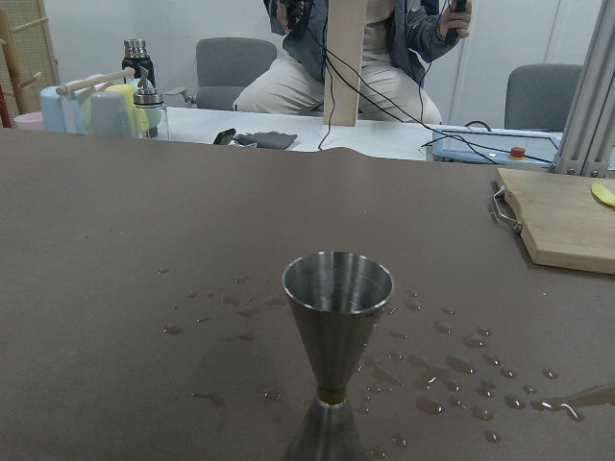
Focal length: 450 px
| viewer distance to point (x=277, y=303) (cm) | 36.5 |
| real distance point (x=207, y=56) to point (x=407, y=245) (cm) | 223.9 |
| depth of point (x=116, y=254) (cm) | 42.4 |
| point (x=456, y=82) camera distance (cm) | 242.2 |
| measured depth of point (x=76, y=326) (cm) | 33.2 |
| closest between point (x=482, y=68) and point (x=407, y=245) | point (x=407, y=245) |
